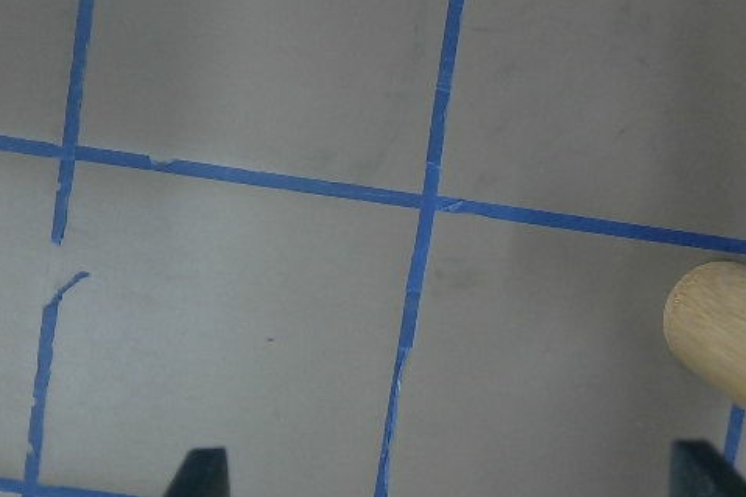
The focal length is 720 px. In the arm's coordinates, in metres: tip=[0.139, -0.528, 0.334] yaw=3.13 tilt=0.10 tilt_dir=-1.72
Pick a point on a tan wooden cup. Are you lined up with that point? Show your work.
Tan wooden cup: pixel (728, 310)
Going straight down, the gripper lands at: (404, 274)
Error right in the picture ≈ 0.187 m
Error up in the picture ≈ -0.018 m
Picture right, in the arm's axes = (cos(yaw), sin(yaw)) = (cos(3.13), sin(3.13)) = (-1.000, 0.012)
Picture up, in the arm's axes = (-sin(yaw), cos(yaw)) = (-0.012, -1.000)
Move = error right × picture right + error up × picture up = 0.187 × (-1.000, 0.012) + (-0.018) × (-0.012, -1.000) = (-0.187, 0.020) m
New position = tip + move = (0.139, -0.528) + (-0.187, 0.020) = (-0.048, -0.508) m
Distance to move = √((-0.187)² + 0.020²) = 0.188 m
Lined up (within 0.02 m)? 0.188 ≥ 0.02, so no
